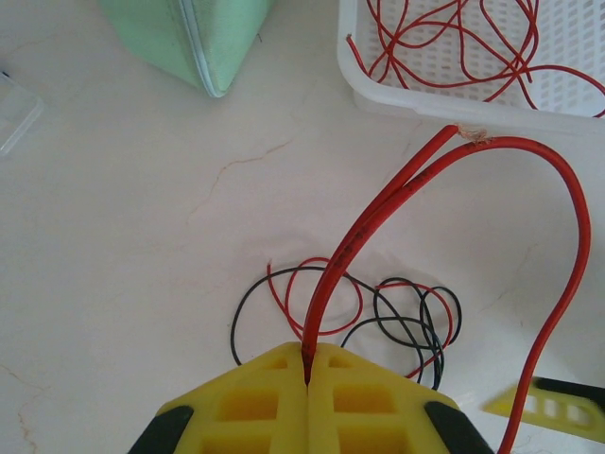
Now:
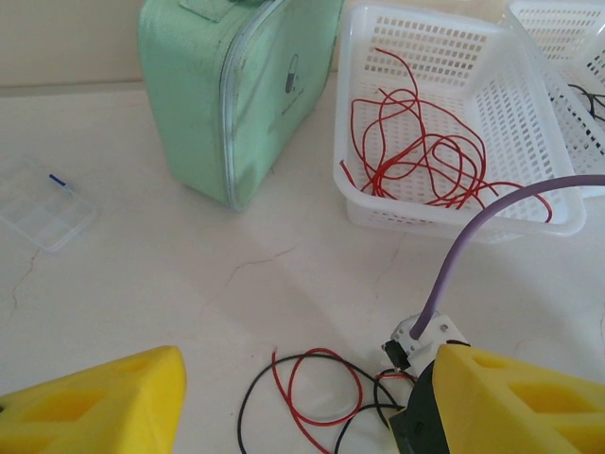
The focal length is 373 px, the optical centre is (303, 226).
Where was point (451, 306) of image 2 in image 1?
[465, 209]
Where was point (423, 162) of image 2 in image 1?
[454, 21]
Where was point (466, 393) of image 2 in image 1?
on the gripper
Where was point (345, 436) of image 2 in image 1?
[342, 342]
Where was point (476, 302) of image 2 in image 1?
[494, 203]
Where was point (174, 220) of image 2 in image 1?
[142, 111]
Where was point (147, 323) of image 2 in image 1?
[128, 235]
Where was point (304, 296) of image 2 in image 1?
[301, 200]
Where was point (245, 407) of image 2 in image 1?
[238, 317]
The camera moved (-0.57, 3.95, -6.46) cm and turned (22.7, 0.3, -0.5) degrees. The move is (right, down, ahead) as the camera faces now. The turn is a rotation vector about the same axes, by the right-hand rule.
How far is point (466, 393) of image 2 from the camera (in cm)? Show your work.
In image 1: it moves with the camera, so can't triangulate
Estimated depth ~ 7.7 cm
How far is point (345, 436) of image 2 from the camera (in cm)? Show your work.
In image 1: (342, 342)
Lens distortion: small
Corrected for the turn = (342, 342) rotated by (-22.7, -0.3, 0.5) degrees = (347, 539)
Shift in y = 539 - 436 = 103 px
Pixels from centre = 539 - 226 = 313 px
Depth = (focal length * move down - pixels from centre * move ahead) / shift = (373 * 3.95 - 313 * (-6.46)) / 103 = (1473.35 - (-2021.98)) / 103 = 3495.33 / 103 = 33.9 cm
